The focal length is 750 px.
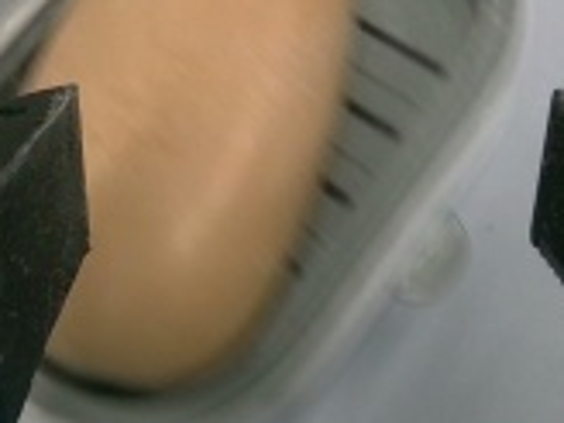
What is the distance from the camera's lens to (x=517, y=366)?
0.182m

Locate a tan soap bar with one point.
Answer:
(201, 139)

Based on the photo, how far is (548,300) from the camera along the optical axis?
0.605 ft

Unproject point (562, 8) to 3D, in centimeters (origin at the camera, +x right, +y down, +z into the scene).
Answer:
(7.4, -5.4, 19.5)

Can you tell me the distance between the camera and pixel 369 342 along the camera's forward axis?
0.181 m

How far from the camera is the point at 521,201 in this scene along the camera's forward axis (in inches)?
7.39

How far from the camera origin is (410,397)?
180 mm

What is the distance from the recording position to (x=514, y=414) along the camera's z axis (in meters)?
0.180

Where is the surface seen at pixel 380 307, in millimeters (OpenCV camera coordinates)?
(23, 23, 182)

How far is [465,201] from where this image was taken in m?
0.186

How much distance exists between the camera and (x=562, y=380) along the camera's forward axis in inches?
7.16
